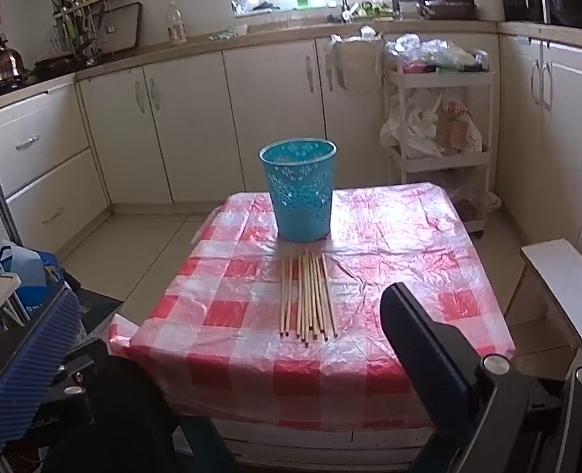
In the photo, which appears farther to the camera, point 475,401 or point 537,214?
point 537,214

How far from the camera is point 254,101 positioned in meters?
1.410

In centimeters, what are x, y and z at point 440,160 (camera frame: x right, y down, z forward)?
(51.4, -23.8, 117.3)

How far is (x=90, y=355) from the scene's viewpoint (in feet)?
0.554

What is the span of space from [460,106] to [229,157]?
3.220 ft

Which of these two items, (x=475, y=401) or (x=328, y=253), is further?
(x=328, y=253)

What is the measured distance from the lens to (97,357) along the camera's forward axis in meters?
0.176

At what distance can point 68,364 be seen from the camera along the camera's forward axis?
149 mm

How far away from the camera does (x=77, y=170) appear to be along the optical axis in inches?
59.31

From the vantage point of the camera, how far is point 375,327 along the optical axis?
480mm

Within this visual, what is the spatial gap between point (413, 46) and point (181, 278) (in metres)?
0.970

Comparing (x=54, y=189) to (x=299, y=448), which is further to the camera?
(x=54, y=189)

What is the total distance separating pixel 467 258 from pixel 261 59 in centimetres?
110.7

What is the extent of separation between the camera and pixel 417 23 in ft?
3.770

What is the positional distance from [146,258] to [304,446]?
40.38 inches

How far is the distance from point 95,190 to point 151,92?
1.932 ft

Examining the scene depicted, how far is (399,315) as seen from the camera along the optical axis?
4.36 inches

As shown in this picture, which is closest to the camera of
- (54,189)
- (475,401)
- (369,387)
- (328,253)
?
(475,401)

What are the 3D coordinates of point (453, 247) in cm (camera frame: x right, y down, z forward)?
(28.6, 2.5, 60.8)

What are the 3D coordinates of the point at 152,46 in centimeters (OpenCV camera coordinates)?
(-74.0, -103.7, 173.8)

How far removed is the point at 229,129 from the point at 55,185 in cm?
80.9

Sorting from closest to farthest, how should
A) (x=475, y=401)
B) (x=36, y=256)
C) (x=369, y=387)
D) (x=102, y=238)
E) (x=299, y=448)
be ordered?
1. (x=475, y=401)
2. (x=369, y=387)
3. (x=299, y=448)
4. (x=36, y=256)
5. (x=102, y=238)

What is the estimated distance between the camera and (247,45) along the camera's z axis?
50.66 inches
